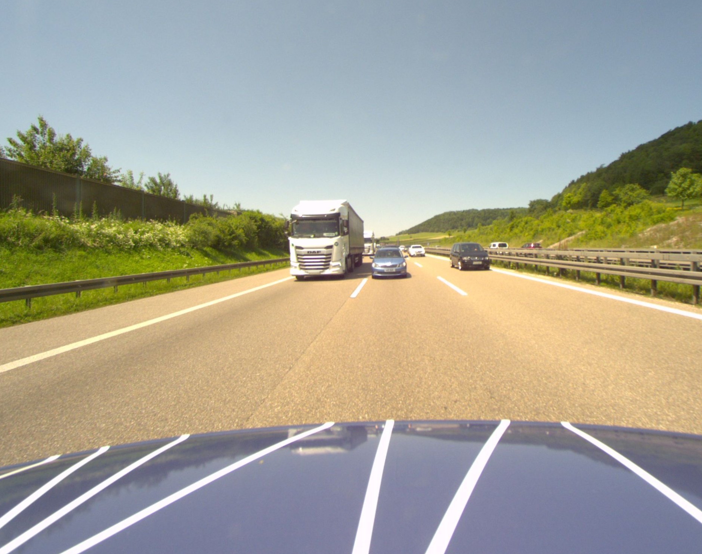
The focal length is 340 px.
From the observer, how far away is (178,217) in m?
28.4

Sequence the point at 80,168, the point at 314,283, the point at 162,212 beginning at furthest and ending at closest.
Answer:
1. the point at 162,212
2. the point at 80,168
3. the point at 314,283

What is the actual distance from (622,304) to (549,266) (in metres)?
6.87

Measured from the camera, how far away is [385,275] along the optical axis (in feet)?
50.9

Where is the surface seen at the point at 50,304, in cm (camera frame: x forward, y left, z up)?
(1026, 790, -67)

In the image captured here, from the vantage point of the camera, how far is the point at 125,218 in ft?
75.1

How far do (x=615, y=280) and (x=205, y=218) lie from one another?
2638 cm

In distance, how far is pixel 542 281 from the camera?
1334cm

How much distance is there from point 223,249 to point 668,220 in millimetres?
52395

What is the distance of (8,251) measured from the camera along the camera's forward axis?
13.4 metres

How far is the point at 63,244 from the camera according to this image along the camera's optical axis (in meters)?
15.7

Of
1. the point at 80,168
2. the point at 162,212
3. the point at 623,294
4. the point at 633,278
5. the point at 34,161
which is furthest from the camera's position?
the point at 162,212

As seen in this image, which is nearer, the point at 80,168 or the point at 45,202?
the point at 45,202

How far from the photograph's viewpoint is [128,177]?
1150 inches

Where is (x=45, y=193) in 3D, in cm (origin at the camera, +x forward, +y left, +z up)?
(1777, 1425, 404)

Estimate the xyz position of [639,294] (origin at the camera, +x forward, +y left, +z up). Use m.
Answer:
(9.45, -8.78, -0.54)

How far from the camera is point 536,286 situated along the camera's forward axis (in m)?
11.7

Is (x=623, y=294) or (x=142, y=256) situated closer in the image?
(x=623, y=294)

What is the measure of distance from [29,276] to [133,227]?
7.40 metres

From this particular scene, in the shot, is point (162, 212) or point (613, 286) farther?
point (162, 212)

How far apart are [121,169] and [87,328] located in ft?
62.1

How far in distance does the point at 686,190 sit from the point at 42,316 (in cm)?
6129

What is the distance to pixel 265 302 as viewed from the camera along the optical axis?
36.1 ft
